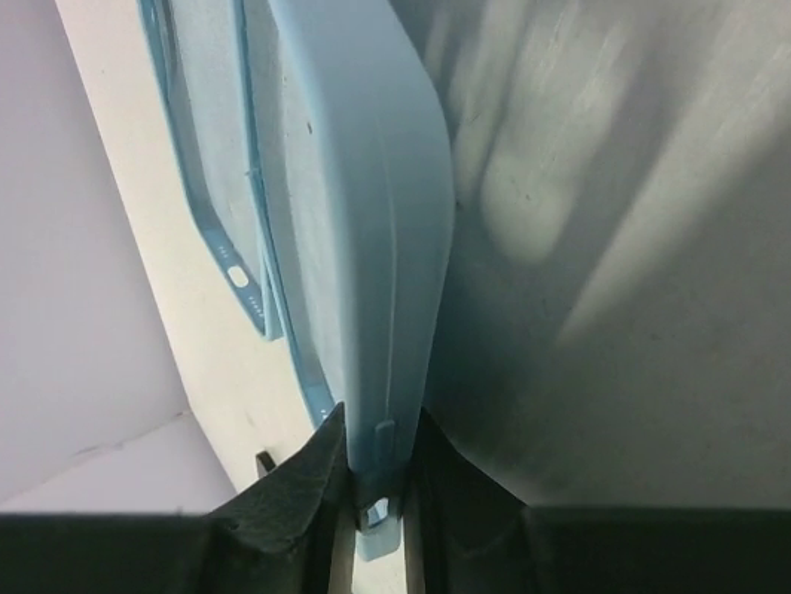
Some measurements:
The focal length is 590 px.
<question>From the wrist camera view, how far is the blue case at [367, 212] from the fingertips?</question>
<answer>Something like 8.7 cm.</answer>
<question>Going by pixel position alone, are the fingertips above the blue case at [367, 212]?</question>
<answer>No.</answer>
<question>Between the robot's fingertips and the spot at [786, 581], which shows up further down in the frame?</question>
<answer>The spot at [786, 581] is further down in the frame.</answer>
